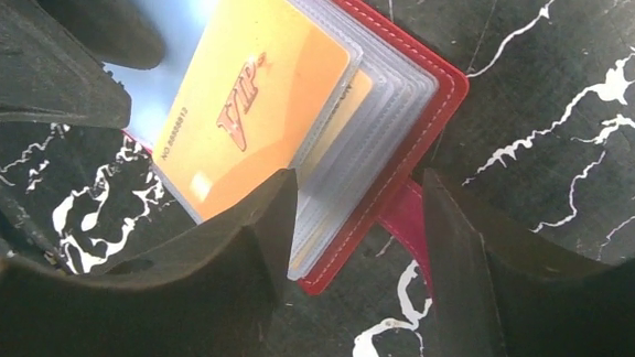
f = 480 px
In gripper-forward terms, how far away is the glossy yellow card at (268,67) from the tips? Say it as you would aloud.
Three centimetres.
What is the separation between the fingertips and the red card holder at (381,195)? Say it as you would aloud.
Two centimetres.
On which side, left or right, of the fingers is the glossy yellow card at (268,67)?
Left.
